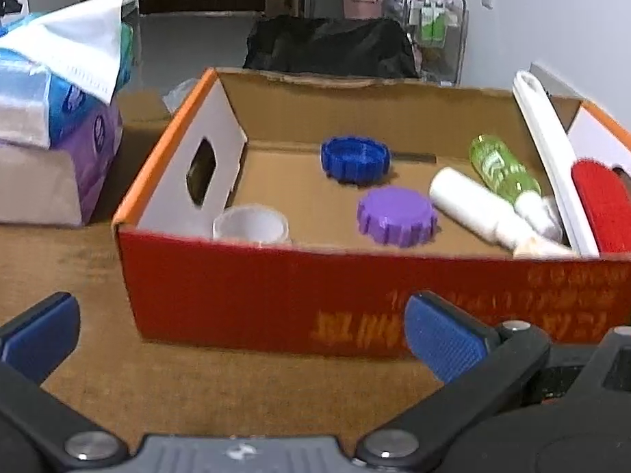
**Question:** Of the white bottle at [479, 203] and the blue lid at [355, 158], which sits deeper in the scene?
a: the white bottle
b: the blue lid
**Answer:** b: the blue lid

**Question:** Of the white handle at [557, 162] and the green bottle at [499, 168], which sits deeper in the scene?
a: the green bottle
b: the white handle
**Answer:** a: the green bottle

**Question:** depth of the purple lid at [397, 214]
a: 12.4 inches
b: 53.8 inches
c: 20.3 inches
d: 33.0 inches
**Answer:** a: 12.4 inches

**Question:** I'm curious how wide the blue lid at [355, 158] is.
a: 3.3 inches
b: 2.1 inches
**Answer:** b: 2.1 inches

**Question:** The white bottle at [479, 203] is how far from the blue lid at [355, 158]?
a: 4.3 inches
b: 3.0 inches
**Answer:** a: 4.3 inches

